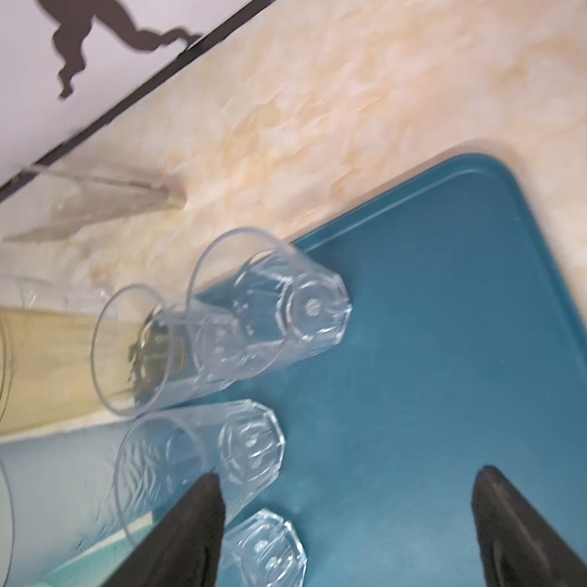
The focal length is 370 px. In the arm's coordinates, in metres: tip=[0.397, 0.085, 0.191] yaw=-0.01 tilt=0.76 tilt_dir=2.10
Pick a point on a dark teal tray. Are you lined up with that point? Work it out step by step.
Dark teal tray: at (460, 382)
Spot straight below the gripper: (458, 398)
Gap right in the picture ≈ 0.002 m
Gap up in the picture ≈ 0.010 m
Picture right, in the arm's axes = (cos(yaw), sin(yaw)) = (cos(-0.01), sin(-0.01)) = (1.000, -0.010)
Picture up, in the arm's axes = (-sin(yaw), cos(yaw)) = (0.010, 1.000)
Move = gap right × picture right + gap up × picture up = 0.002 × (1.000, -0.010) + 0.010 × (0.010, 1.000) = (0.002, 0.010) m
Goal = tip + move = (0.397, 0.085) + (0.002, 0.010) = (0.399, 0.095) m
Length of the move = √(0.002² + 0.010²) = 0.010 m
Lined up (within 0.02 m)? 0.010 < 0.02, so yes
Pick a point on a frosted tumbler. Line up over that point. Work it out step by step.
Frosted tumbler: at (39, 497)
Spot straight below the gripper: (458, 398)
Gap right in the picture ≈ -0.217 m
Gap up in the picture ≈ -0.048 m
Picture right, in the arm's axes = (cos(yaw), sin(yaw)) = (cos(-0.01), sin(-0.01)) = (1.000, -0.010)
Picture up, in the arm's axes = (-sin(yaw), cos(yaw)) = (0.010, 1.000)
Move = gap right × picture right + gap up × picture up = -0.217 × (1.000, -0.010) + (-0.048) × (0.010, 1.000) = (-0.217, -0.046) m
Goal = tip + move = (0.397, 0.085) + (-0.217, -0.046) = (0.180, 0.039) m
Length of the move = √((-0.217)² + (-0.046)²) = 0.222 m
Lined up already (within 0.02 m)? 0.222 ≥ 0.02, so no
